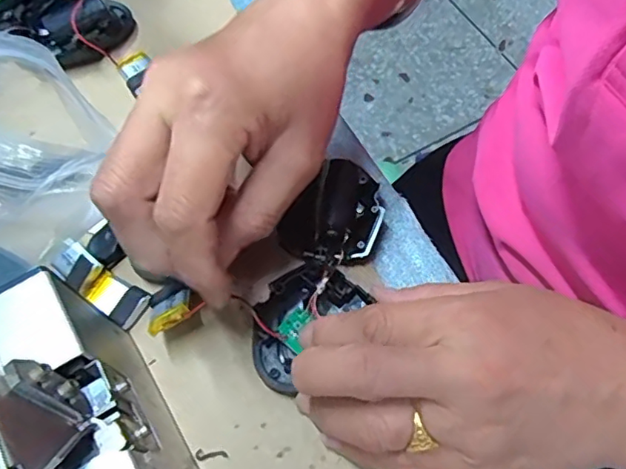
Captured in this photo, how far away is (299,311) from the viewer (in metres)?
0.274

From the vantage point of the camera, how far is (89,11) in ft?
1.212

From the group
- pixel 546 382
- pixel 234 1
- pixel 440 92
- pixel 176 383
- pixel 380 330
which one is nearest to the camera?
pixel 546 382

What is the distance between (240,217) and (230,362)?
7.9 cm

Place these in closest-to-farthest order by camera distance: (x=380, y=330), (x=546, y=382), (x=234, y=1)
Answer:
1. (x=546, y=382)
2. (x=380, y=330)
3. (x=234, y=1)

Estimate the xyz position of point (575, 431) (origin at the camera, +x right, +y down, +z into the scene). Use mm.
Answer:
(99, 75, 200)

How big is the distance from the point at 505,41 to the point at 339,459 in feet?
4.082

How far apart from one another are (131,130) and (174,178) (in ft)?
0.084

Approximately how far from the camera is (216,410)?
266 mm

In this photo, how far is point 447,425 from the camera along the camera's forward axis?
20.3 centimetres

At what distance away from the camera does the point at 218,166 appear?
0.208 m

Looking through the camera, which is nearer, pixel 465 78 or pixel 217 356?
pixel 217 356

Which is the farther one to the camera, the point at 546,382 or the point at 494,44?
the point at 494,44

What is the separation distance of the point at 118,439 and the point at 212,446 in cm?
7.6

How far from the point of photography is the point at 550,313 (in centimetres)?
21.0

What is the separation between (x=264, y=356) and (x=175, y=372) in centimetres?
4.4

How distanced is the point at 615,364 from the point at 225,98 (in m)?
0.176

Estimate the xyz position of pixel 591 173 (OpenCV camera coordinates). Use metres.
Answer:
(0.117, -0.026, 0.220)

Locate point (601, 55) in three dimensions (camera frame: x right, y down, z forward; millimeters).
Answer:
(104, -65, 188)

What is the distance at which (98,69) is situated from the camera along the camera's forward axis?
14.83 inches

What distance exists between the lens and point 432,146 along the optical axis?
1.206m

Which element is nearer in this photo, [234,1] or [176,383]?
[176,383]

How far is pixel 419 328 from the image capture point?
8.51 inches
